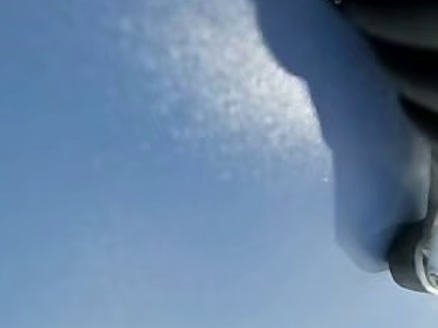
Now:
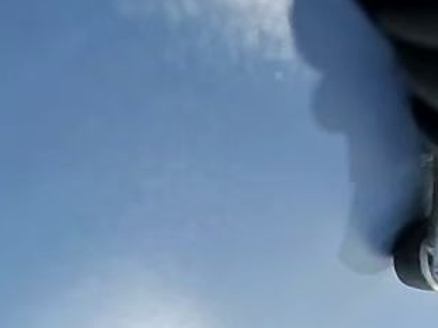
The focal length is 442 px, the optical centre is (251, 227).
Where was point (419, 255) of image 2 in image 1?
on the gripper
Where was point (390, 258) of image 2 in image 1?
on the gripper
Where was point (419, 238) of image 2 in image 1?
on the gripper
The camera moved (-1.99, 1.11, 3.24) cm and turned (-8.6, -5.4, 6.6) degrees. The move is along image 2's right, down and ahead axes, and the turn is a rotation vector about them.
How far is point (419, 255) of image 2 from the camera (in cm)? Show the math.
Match in image 1: it moves with the camera, so can't triangulate
Depth ≈ 10.0 cm
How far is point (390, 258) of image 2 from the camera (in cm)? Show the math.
Match in image 1: it moves with the camera, so can't triangulate
Depth ≈ 10.8 cm
